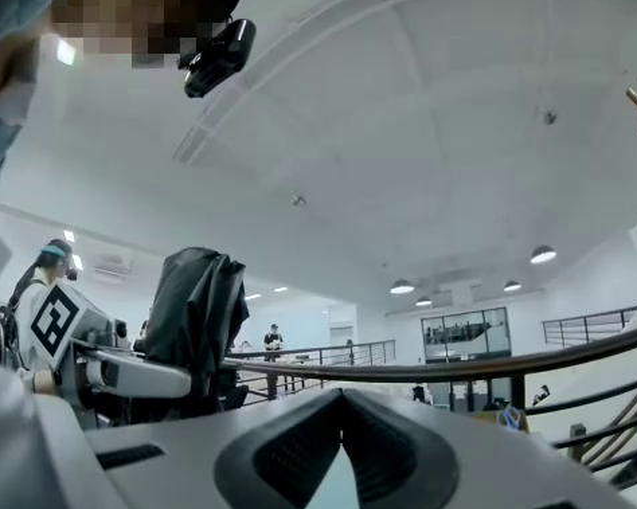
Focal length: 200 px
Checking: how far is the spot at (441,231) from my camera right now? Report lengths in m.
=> 4.24 m
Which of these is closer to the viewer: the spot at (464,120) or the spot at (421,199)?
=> the spot at (464,120)
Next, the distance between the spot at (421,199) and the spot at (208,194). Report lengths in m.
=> 3.62 m
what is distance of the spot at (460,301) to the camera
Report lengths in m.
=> 5.10 m
